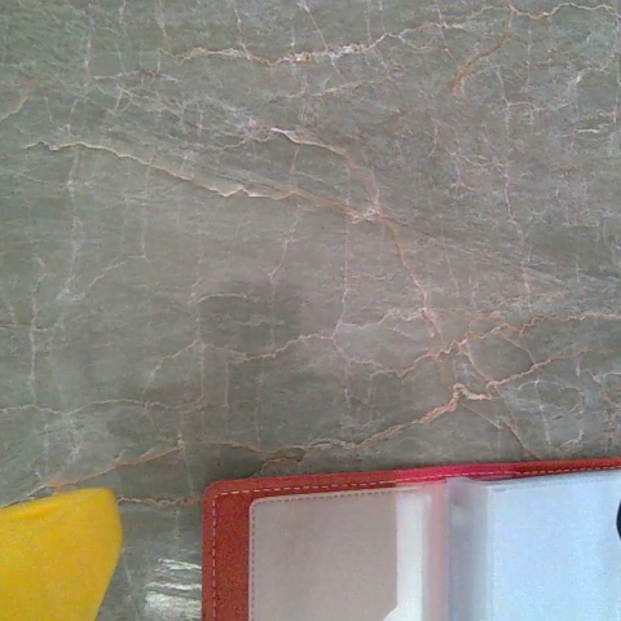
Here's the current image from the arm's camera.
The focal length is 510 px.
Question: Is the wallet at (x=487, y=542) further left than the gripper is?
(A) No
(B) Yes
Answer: (A)

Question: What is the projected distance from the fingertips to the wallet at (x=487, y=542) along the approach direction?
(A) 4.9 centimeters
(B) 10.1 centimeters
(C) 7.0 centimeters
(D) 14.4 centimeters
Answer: (A)

